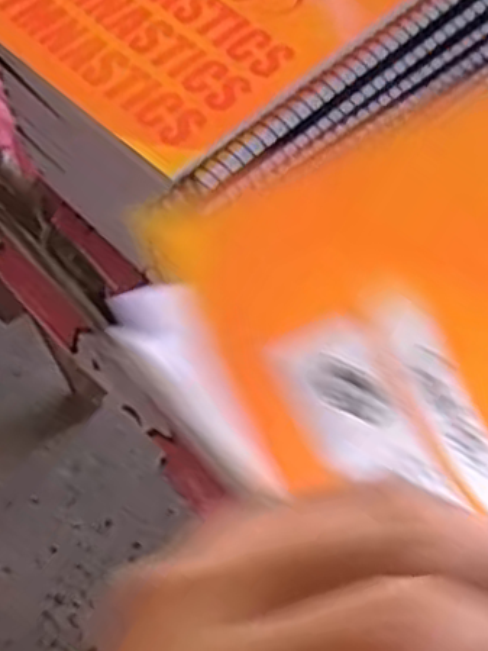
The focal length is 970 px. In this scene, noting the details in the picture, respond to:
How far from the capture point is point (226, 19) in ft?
1.309

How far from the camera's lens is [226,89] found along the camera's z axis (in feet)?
1.239

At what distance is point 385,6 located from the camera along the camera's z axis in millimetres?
399

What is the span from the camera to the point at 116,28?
1.305 ft

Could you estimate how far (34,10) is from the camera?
0.405m

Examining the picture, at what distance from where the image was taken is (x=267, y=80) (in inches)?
14.93

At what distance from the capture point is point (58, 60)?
0.390 m

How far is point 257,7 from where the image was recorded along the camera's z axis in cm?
40.1
